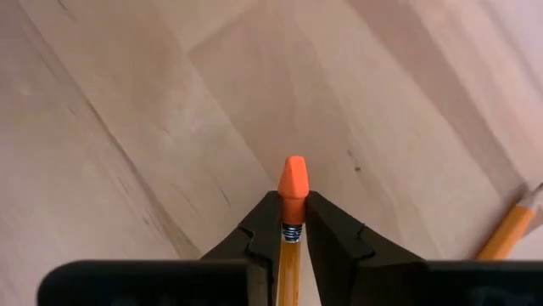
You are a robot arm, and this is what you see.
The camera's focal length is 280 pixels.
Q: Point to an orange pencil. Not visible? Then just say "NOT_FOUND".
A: column 291, row 204
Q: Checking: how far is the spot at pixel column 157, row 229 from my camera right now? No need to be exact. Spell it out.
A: eleven centimetres
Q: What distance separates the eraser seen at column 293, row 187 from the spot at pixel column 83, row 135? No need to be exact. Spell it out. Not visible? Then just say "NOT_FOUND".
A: nine centimetres
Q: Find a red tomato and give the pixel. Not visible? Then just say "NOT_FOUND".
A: NOT_FOUND
